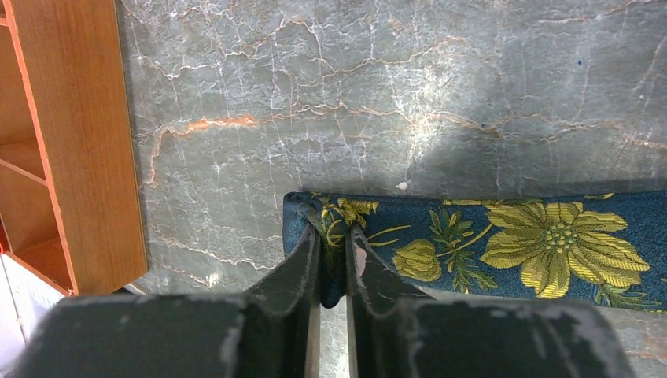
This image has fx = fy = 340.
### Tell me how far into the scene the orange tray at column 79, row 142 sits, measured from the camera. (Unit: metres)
Relative to the camera, the orange tray at column 79, row 142 sits at a depth of 0.195 m.

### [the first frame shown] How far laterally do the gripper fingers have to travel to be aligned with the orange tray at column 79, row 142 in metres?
The horizontal offset in the image from the tool tip to the orange tray at column 79, row 142 is 0.148 m left.

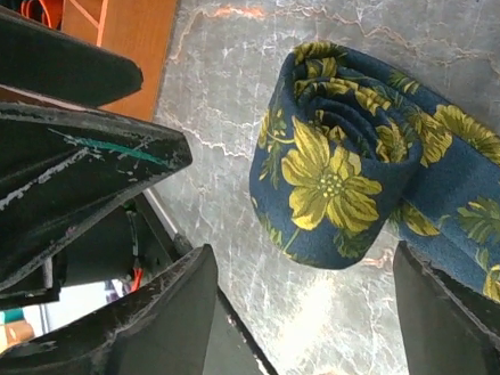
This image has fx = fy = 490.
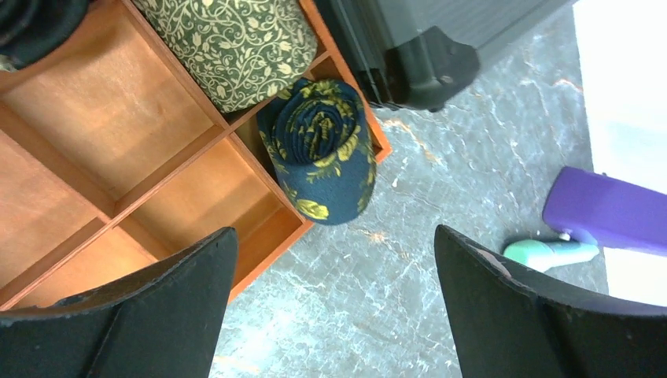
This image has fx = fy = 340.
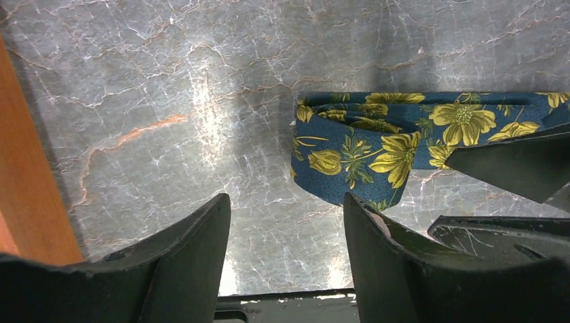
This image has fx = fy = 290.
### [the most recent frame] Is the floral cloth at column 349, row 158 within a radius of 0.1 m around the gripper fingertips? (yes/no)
Yes

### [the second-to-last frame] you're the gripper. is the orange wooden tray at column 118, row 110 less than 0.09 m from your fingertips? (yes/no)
No

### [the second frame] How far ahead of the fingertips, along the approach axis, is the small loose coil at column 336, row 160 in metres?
The approach depth from the fingertips to the small loose coil at column 336, row 160 is about 0.028 m.

